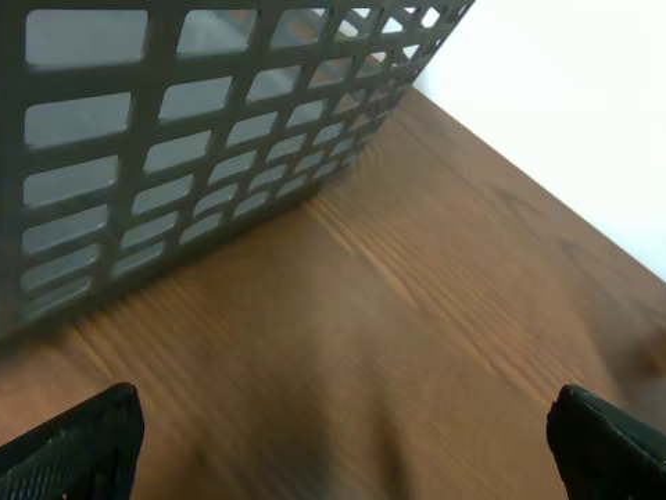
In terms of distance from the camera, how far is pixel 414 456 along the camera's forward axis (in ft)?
0.829

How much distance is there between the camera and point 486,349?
1.097 ft

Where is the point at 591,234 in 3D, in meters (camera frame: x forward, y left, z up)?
(0.551, -0.323, 0.020)

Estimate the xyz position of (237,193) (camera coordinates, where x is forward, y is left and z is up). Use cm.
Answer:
(22.9, 4.8, 2.8)

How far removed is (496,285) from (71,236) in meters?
0.335

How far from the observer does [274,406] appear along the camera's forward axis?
9.38 inches

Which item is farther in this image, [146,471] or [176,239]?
[176,239]

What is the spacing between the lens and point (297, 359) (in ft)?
0.860

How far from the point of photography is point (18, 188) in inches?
4.54

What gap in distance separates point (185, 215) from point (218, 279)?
0.078 meters

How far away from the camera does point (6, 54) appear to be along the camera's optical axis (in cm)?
8.7

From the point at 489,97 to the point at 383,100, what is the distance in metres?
0.352

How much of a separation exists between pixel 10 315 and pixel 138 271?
0.061 meters

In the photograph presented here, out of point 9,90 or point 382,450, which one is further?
point 382,450

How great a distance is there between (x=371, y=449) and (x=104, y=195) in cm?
18.7

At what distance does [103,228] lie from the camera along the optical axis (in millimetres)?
160

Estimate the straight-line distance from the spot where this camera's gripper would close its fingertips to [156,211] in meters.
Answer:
0.118

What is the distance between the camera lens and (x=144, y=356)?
22.7cm

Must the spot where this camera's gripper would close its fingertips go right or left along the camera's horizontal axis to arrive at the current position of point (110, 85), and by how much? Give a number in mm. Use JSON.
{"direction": "left", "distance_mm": 56}

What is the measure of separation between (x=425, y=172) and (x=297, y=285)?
9.11 inches

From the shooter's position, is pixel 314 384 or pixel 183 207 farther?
pixel 314 384

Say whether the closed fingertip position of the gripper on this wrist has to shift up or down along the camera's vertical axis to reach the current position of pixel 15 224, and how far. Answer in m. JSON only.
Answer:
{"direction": "up", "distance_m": 0.041}

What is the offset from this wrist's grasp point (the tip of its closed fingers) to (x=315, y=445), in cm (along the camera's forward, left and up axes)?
(13.8, 1.0, -6.7)

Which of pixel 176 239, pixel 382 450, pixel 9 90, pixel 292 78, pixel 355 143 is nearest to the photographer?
pixel 9 90

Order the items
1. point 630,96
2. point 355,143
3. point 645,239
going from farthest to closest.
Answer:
1. point 645,239
2. point 630,96
3. point 355,143

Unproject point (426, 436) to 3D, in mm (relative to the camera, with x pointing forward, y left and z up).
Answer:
(265, -56, -111)

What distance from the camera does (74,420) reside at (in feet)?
0.246
